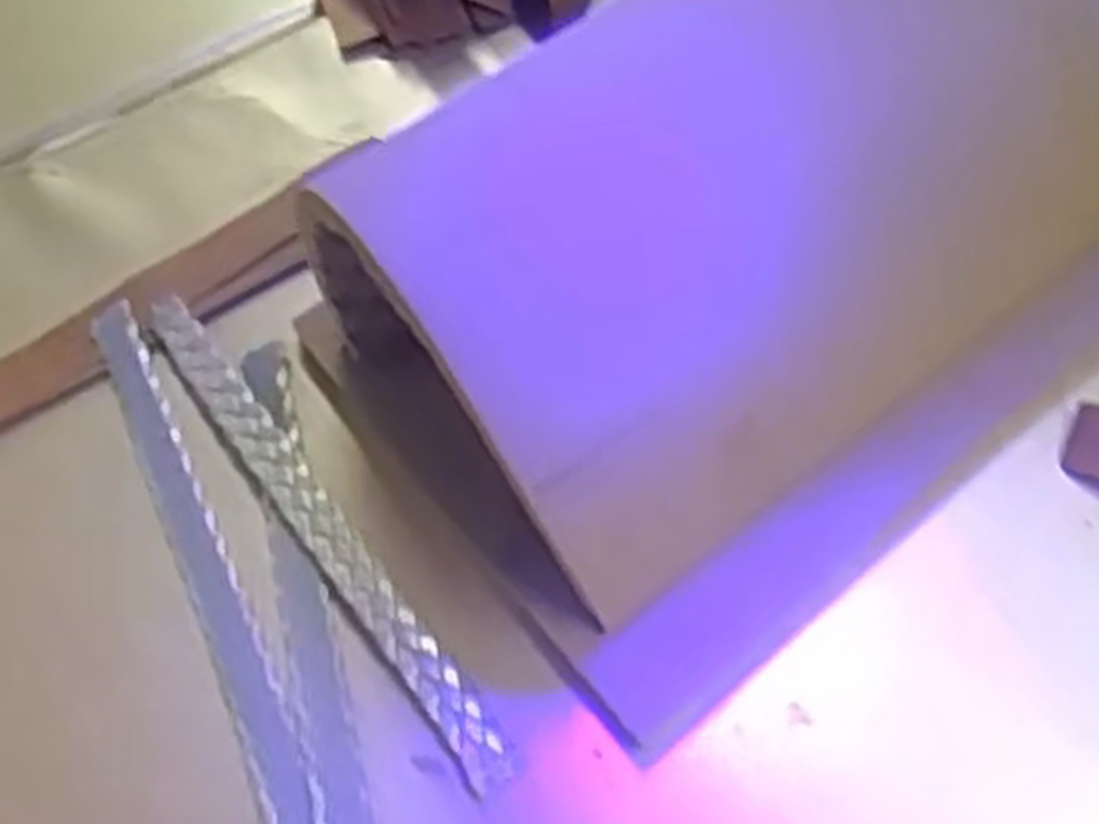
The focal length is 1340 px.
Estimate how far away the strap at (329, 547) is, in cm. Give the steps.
Opposite edges: (161, 302), (501, 785)
Actual span ≈ 15.5 cm
Span in pixels = √((501 − 161)² + (785 − 302)²) = 591 px
Distance = focal length × actual span / span in pixels = 1340 × 15.5 / 591 = 35.1 cm
